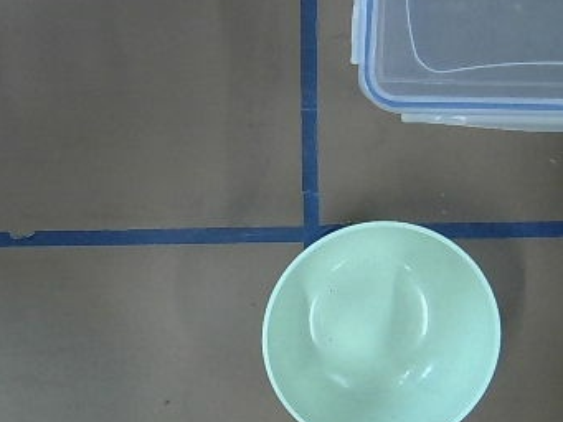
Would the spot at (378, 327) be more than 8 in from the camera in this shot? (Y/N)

Y

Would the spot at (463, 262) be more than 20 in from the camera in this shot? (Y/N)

N

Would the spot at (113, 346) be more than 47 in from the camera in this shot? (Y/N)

N

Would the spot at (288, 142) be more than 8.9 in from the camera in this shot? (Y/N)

Y

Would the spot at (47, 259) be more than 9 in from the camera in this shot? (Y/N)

Y

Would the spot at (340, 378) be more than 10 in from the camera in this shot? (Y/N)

Y

